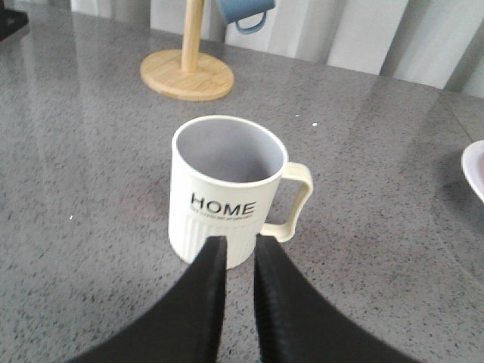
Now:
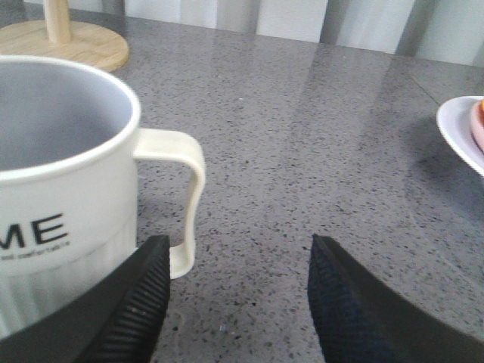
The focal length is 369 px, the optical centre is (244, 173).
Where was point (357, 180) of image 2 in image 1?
[395, 195]
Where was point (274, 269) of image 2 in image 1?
[335, 246]
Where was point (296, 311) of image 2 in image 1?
[348, 271]
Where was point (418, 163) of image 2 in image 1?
[443, 187]
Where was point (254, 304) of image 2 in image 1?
[323, 263]
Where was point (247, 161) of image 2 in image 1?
[319, 174]
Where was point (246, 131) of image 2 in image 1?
[318, 151]
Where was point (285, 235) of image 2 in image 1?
[343, 227]
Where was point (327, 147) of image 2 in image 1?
[377, 169]
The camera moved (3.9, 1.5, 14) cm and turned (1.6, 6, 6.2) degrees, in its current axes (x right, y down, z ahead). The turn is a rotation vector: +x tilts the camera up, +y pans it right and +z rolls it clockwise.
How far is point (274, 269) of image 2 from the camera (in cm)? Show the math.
In image 1: (335, 246)
Lens distortion: small
Corrected for the turn = (335, 246) rotated by (-1.6, -6, -6.2) degrees = (303, 247)
Shift in x = 303 − 274 = 29 px
Pixels from centre = 303 − 244 = 59 px
Depth = (focal length × move right − pixels from centre × move ahead) ÷ shift = (369 × 3.9 − 59 × 14) ÷ 29 = (1439.1 − 826) ÷ 29 = 613.1 ÷ 29 = 21.1 cm
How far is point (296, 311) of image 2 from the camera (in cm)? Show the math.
In image 1: (348, 271)
Lens distortion: small
Corrected for the turn = (348, 271) rotated by (-1.6, -6, -6.2) degrees = (318, 270)
Shift in y = 270 − 311 = -41 px
Pixels from centre = 270 − 173 = 97 px
Depth = (focal length × move down − pixels from centre × move ahead) ÷ shift = (369 × 1.5 − 97 × 14) ÷ (-41) = (553.5 − 1358) ÷ (-41) = -804.5 ÷ (-41) = 19.6 cm
